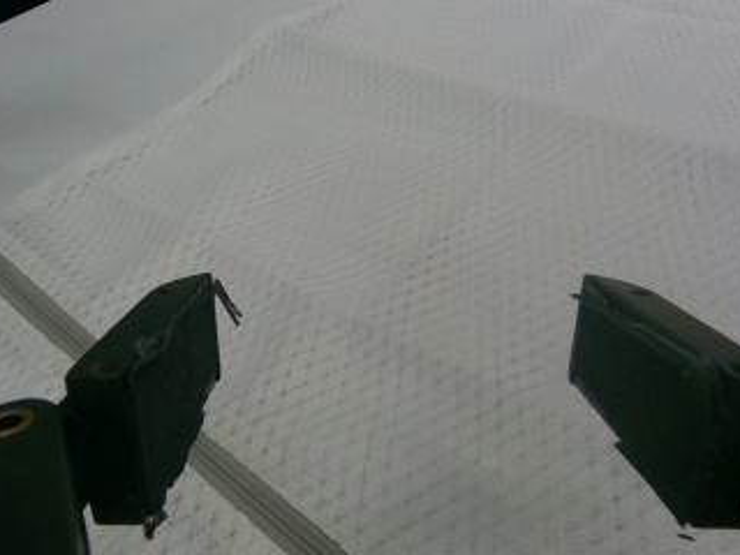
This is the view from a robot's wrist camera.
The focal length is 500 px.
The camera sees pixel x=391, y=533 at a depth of 15 centimetres.
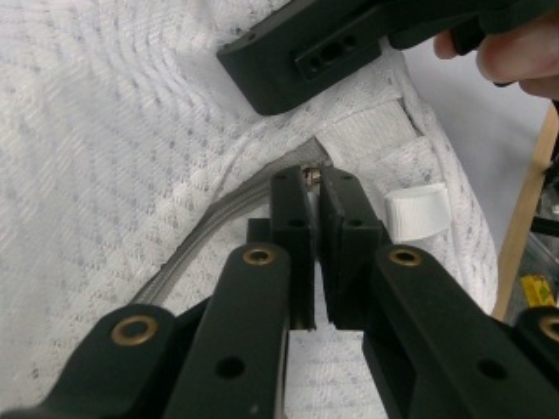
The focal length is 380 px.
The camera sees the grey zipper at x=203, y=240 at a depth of 12 centimetres.
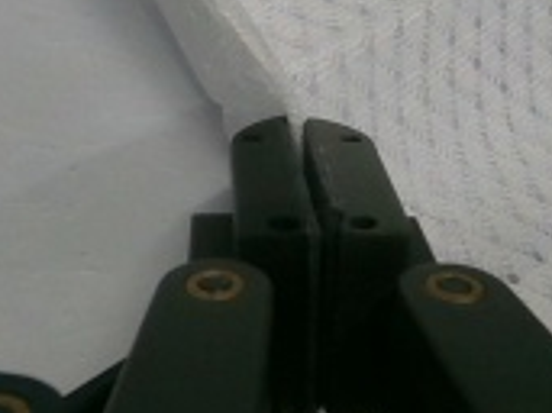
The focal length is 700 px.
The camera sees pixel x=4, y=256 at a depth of 10 centimetres.
